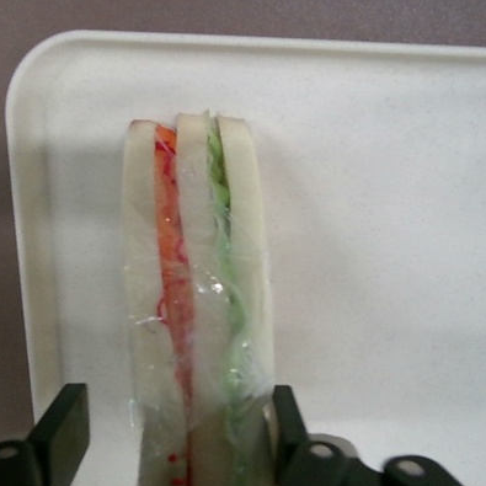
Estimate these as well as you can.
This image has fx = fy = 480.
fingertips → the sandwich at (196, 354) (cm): 4
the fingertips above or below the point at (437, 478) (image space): above
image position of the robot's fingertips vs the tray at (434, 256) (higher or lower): lower
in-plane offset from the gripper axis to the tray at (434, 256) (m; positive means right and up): [+0.10, +0.04]
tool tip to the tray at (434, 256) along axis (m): 0.04
